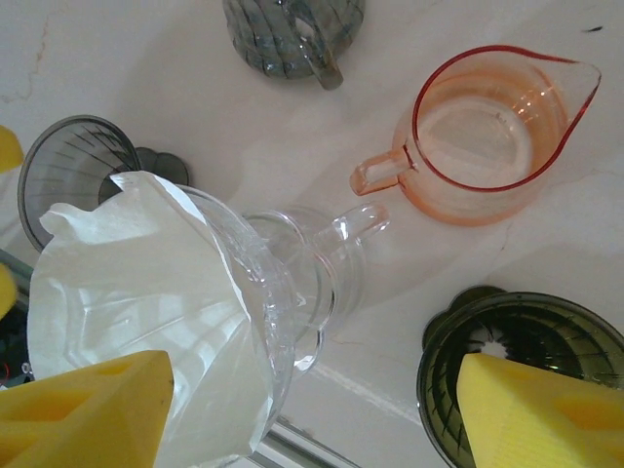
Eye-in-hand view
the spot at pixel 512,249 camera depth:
0.27 m
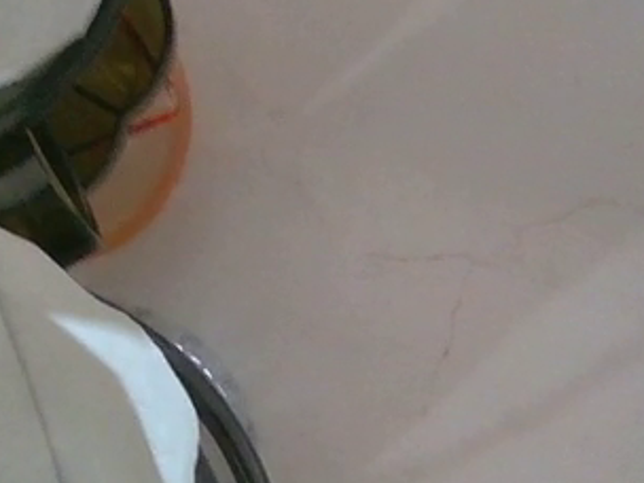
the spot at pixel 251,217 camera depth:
0.30 m
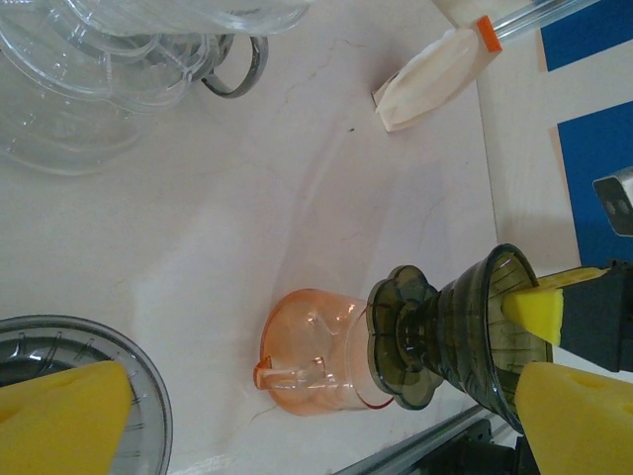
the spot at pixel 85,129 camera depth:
0.24 m
